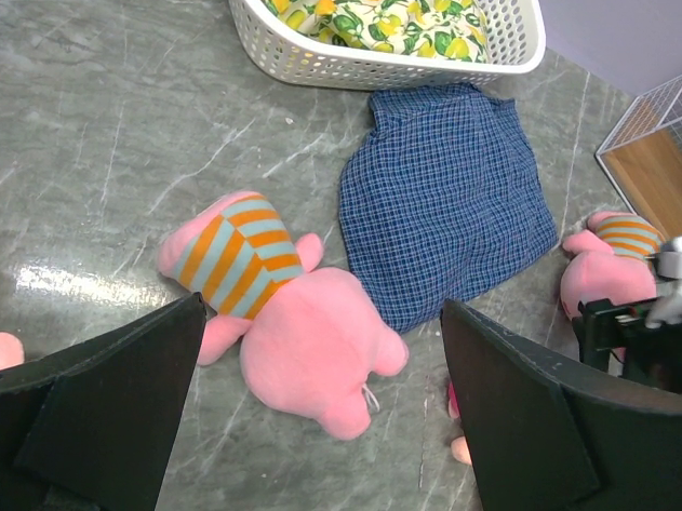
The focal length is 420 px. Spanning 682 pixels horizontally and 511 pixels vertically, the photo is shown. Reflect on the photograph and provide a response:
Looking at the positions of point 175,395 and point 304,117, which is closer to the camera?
point 175,395

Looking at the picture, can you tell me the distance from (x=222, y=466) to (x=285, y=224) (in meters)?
0.20

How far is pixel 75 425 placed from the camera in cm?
7.8

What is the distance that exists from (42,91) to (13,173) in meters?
0.07

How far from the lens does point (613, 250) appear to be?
1.637ft

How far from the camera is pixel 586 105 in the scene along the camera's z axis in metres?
0.63

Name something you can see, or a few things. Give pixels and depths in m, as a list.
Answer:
- table (92, 135): 0.328 m
- blue cloth (448, 200): 0.408 m

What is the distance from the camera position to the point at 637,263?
0.48m

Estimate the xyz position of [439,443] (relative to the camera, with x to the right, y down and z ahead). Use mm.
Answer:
(94, 180, 403)

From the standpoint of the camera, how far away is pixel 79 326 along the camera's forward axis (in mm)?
298

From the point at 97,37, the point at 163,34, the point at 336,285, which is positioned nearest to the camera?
the point at 336,285

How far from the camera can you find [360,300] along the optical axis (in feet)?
1.03

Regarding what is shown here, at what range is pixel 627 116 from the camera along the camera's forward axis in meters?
0.67

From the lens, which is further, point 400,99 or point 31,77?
point 400,99

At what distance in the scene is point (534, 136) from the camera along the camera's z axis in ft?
1.84

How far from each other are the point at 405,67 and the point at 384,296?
8.41 inches

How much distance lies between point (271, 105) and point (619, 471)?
399 millimetres

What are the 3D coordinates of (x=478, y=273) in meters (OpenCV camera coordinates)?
(0.144, 0.019, 0.444)
